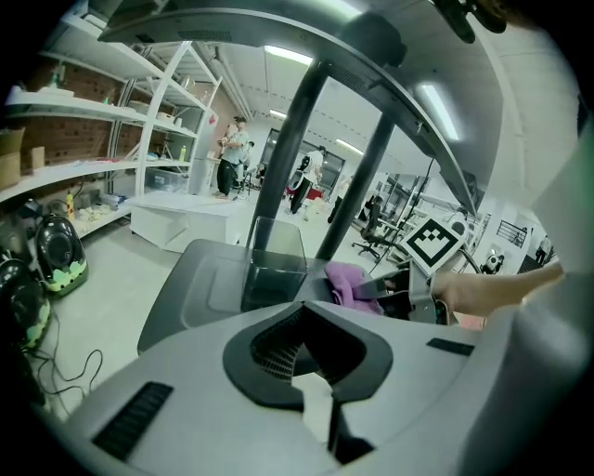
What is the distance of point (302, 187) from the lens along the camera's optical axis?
3.006m

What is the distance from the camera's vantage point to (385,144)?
0.282 m

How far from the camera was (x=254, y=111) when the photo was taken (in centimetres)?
395.0

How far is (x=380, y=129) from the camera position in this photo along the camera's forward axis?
271 mm

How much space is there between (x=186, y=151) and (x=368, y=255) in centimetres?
375.9

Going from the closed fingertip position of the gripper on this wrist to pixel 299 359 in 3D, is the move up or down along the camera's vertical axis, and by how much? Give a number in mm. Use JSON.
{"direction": "down", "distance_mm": 94}

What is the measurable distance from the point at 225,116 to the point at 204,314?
15.879 feet

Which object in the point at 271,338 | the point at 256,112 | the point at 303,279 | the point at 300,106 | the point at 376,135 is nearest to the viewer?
the point at 271,338

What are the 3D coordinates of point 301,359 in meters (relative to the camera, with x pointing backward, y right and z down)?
(-0.133, 0.003, 0.148)

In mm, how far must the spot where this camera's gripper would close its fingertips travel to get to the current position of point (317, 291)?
162

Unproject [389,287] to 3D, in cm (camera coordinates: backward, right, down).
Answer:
(-18.0, 13.6, 7.9)

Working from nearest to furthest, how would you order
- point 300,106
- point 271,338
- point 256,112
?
point 271,338, point 300,106, point 256,112

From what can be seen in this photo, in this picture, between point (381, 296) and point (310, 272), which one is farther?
point (310, 272)

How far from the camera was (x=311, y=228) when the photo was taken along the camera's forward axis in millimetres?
2963

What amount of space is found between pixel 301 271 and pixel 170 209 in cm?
116.0

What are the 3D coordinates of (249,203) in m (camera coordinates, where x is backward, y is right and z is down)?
(-3.035, -1.112, -0.714)

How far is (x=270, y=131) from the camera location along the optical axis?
174.45 inches

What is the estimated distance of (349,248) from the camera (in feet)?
8.741

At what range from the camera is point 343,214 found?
354 mm

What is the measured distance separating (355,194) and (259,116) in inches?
232.70

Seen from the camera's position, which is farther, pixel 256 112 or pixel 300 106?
pixel 256 112

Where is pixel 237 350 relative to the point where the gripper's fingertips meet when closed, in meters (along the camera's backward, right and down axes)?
(0.061, -0.036, -0.001)

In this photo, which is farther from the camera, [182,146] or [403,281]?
[182,146]

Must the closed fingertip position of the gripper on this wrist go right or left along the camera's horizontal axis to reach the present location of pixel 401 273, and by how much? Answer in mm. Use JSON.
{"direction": "right", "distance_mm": 138}

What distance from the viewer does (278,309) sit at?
3.64 inches

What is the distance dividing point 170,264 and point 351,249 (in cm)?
269.9

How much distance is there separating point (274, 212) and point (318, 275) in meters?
0.172
